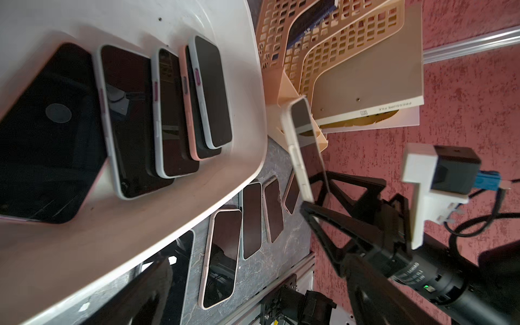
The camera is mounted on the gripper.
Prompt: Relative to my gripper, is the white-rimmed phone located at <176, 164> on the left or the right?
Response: Left

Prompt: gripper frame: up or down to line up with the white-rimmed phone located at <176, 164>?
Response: Down

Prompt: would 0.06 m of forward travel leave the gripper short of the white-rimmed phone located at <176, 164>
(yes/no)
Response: Yes

